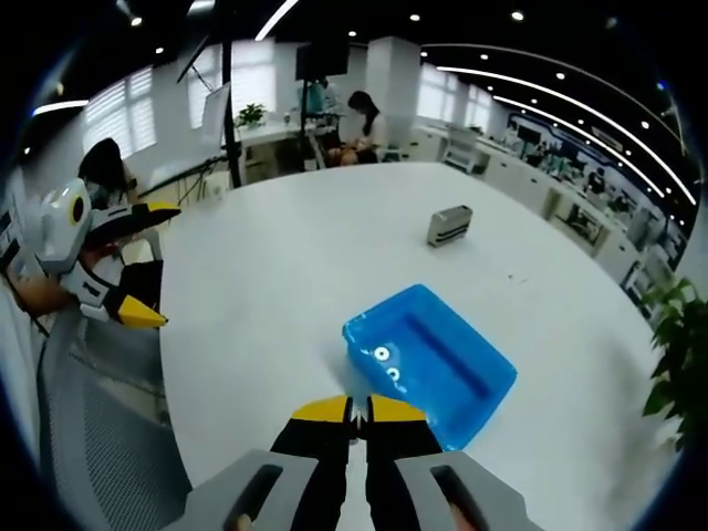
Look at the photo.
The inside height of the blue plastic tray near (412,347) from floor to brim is 5.1 cm.
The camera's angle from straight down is 50°.
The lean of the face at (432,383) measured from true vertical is 89°.
